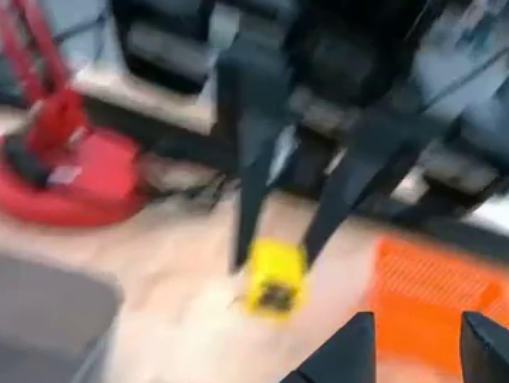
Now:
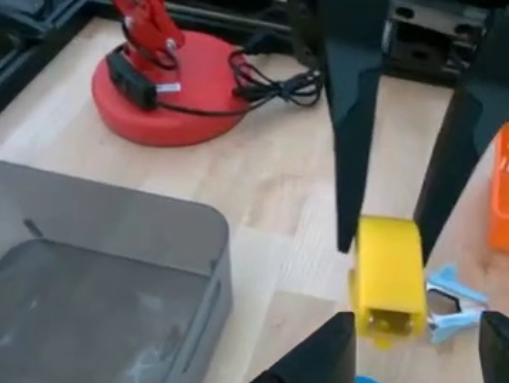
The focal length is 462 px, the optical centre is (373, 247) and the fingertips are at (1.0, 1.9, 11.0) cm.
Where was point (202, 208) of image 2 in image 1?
[91, 281]
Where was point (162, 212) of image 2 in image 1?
[43, 282]
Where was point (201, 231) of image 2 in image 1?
[86, 304]
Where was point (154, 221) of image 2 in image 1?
[34, 290]
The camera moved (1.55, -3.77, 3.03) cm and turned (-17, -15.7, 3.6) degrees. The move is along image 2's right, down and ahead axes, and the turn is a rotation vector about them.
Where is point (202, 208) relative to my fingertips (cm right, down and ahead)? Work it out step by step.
Match in image 1: (91, 281)
Lens distortion: small
Without the rotation = (91, 281) rotated by (17, 15.7, -3.6) degrees = (239, 158)
Shift in y = 158 - 208 = -50 px
Pixels from centre = 158 - 247 = -89 px
Depth = (focal length · move down - pixels from centre · move ahead) / shift = (462 · (-3.77) - (-89) · 3.03) / (-50) = (-1741.74 - (-269.67)) / (-50) = -1472.07 / (-50) = 29.4 cm
Right of the camera = (x - centre x) · depth / focal length = (202 - 373) · 29.4 / 462 = -10.9 cm
Down from the camera = (y - centre y) · depth / focal length = (208 - 247) · 29.4 / 462 = -2.5 cm
From the fingertips = (right, down, depth) - fingertips = (-10.9, -2.5, 29.4) - (1.0, 1.9, 11.0) = (-11.9, -4.4, 18.4) cm
Would the fingertips close on that exact spot? no
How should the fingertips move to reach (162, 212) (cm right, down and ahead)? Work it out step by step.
Match in image 1: (43, 282)
Lens distortion: small
Without the rotation = (43, 282) rotated by (17, 15.7, -3.6) degrees = (202, 162)
Shift in y = 162 - 212 = -50 px
Pixels from centre = 162 - 247 = -85 px
Depth = (focal length · move down - pixels from centre · move ahead) / shift = (462 · (-3.77) - (-85) · 3.03) / (-50) = (-1741.74 - (-257.55)) / (-50) = -1484.19 / (-50) = 29.7 cm
Right of the camera = (x - centre x) · depth / focal length = (162 - 373) · 29.7 / 462 = -13.6 cm
Down from the camera = (y - centre y) · depth / focal length = (212 - 247) · 29.7 / 462 = -2.2 cm
From the fingertips = (right, down, depth) - fingertips = (-13.6, -2.2, 29.7) - (1.0, 1.9, 11.0) = (-14.6, -4.1, 18.7) cm
Would the fingertips close on that exact spot? no
